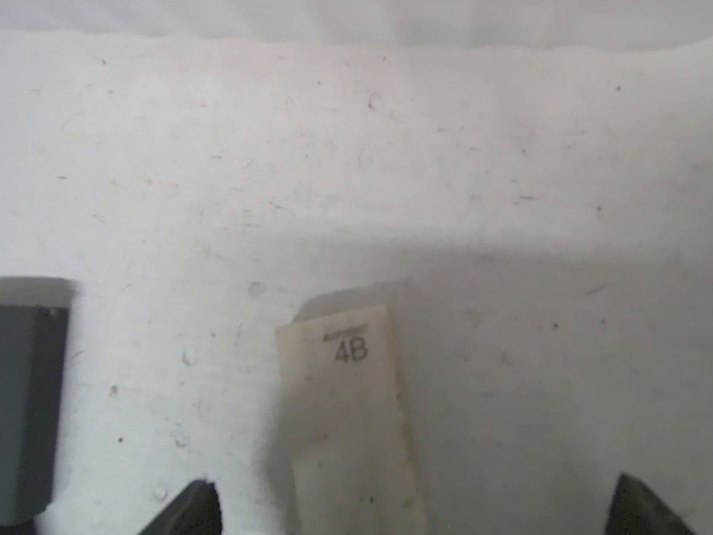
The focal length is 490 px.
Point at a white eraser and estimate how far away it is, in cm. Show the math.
Location: (353, 430)
Opposite edges: (289, 445), (408, 424)
Apparent size = √((408 - 289)² + (445 - 424)²) = 121 px
Real size ≈ 2.5 cm
Depth = focal length · real size / apparent size = 490 · 2.5 / 121 = 10.1 cm
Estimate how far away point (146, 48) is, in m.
0.129
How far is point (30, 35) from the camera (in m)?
0.133
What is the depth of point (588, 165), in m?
0.112
